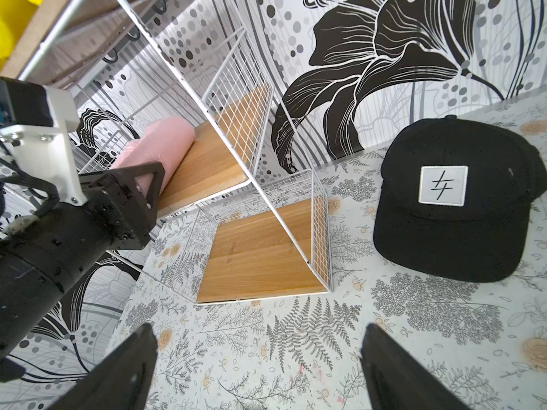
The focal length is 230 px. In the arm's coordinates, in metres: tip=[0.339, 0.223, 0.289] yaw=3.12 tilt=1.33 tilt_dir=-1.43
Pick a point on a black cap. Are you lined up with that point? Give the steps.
Black cap: pixel (463, 173)
Where the gripper would land if lowered vertically: below the image
Gap right in the image ≈ 0.181 m
Gap up in the image ≈ 0.209 m
Image right, in the arm's axes = (cos(yaw), sin(yaw)) = (cos(3.12), sin(3.12)) = (-1.000, 0.022)
Image up, in the arm's axes = (-sin(yaw), cos(yaw)) = (-0.022, -1.000)
Move = gap right × image right + gap up × image up = 0.181 × (-1.000, 0.022) + 0.209 × (-0.022, -1.000) = (-0.186, -0.205) m
New position = tip + move = (0.339, 0.223) + (-0.186, -0.205) = (0.153, 0.018) m
Distance to move = √((-0.186)² + (-0.205)²) = 0.277 m
Lined up (within 0.02 m)? 0.277 ≥ 0.02, so no
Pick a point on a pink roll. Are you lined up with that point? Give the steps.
Pink roll: pixel (167, 140)
Where the gripper would land if lowered vertically: below the image
Gap right in the image ≈ -0.141 m
Gap up in the image ≈ 0.256 m
Image right, in the arm's axes = (cos(yaw), sin(yaw)) = (cos(3.12), sin(3.12)) = (-1.000, 0.022)
Image up, in the arm's axes = (-sin(yaw), cos(yaw)) = (-0.022, -1.000)
Move = gap right × image right + gap up × image up = -0.141 × (-1.000, 0.022) + 0.256 × (-0.022, -1.000) = (0.135, -0.259) m
New position = tip + move = (0.339, 0.223) + (0.135, -0.259) = (0.474, -0.036) m
Distance to move = √(0.135² + (-0.259)²) = 0.292 m
Lined up (within 0.02 m)? 0.292 ≥ 0.02, so no
